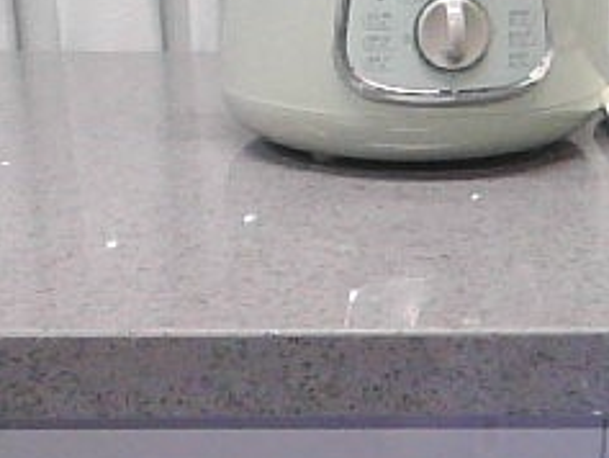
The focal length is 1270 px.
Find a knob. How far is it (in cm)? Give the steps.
Position in the image: (450, 29)
Edge pixels: (417, 33), (489, 33)
Size in the image = 489 - 417 = 72 px
Physical size: about 3.9 cm
Depth = focal length * physical size / size in the image = 1270 * 3.9 / 72 = 68.8 cm
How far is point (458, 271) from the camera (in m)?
0.59
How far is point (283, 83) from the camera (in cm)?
71.8
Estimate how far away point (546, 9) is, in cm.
70.4
